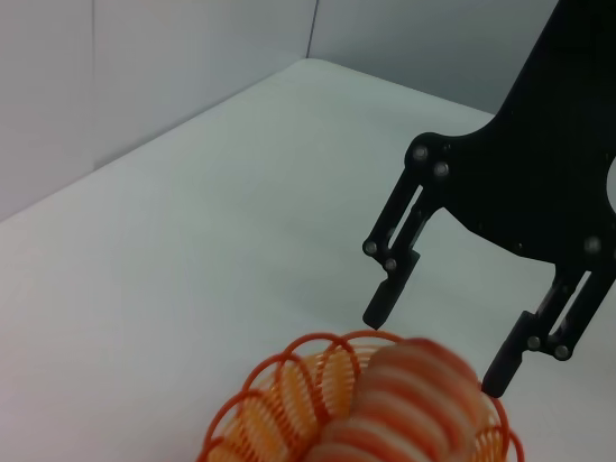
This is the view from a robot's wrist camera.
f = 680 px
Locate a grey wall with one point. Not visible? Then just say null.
(122, 51)
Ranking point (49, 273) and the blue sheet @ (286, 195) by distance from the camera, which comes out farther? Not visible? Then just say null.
null
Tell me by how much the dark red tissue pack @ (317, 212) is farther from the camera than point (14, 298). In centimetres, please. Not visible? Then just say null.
null
